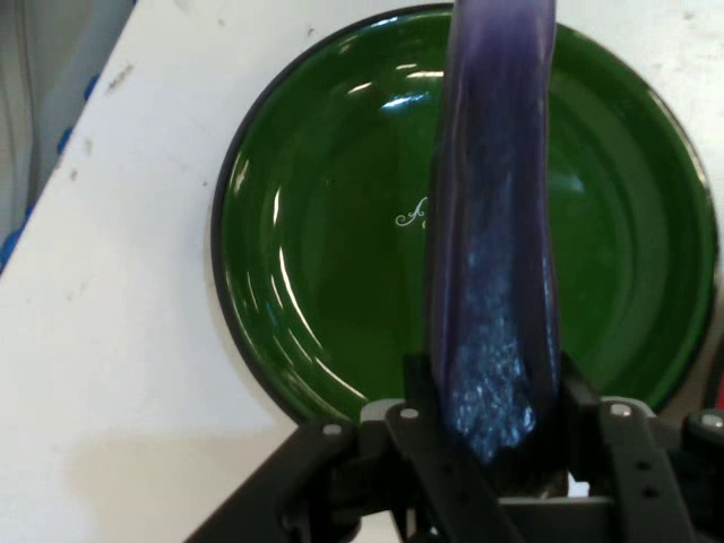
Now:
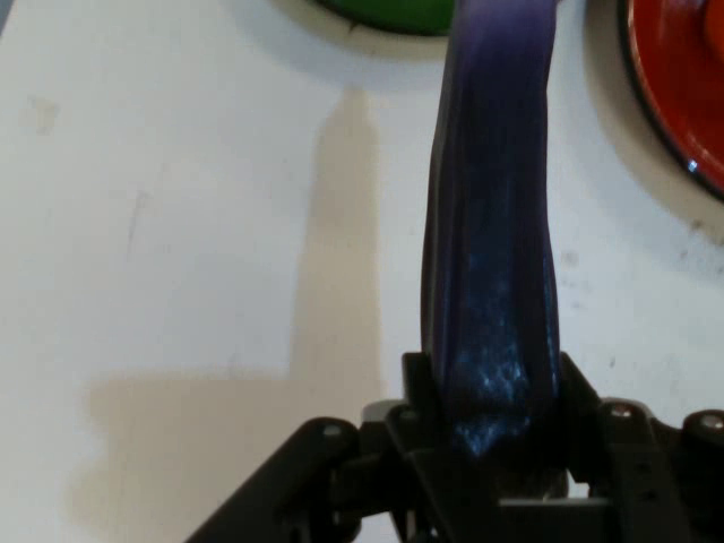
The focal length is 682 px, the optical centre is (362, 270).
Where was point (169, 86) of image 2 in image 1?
[119, 524]
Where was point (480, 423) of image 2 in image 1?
moved
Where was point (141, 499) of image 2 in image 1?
out of view
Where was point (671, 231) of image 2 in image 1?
out of view
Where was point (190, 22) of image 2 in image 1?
[155, 434]
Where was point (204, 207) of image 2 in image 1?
out of view
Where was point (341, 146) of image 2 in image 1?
out of view
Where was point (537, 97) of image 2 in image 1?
moved
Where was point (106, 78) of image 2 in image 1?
[40, 511]
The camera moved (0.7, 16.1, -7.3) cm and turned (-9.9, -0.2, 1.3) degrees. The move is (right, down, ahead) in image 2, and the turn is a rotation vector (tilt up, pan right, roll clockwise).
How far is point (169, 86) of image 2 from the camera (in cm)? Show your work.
Match in image 1: (119, 524)
Lens distortion: small
Without the rotation = (119, 524) rotated by (9.9, 0.2, -1.3) degrees = (137, 402)
Parallax in y = 402 - 86 = 316 px
Pixels from centre = 402 - 270 = 132 px
Depth = (focal length * move down - pixels from centre * move ahead) / parallax = (682 * 16.1 - 132 * (-7.3)) / 316 = (10980.2 - (-963.6)) / 316 = 11943.8 / 316 = 37.8 cm
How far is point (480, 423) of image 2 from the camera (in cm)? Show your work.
Match in image 1: it moved, so can't triangulate
Estimated depth ~ 15.3 cm
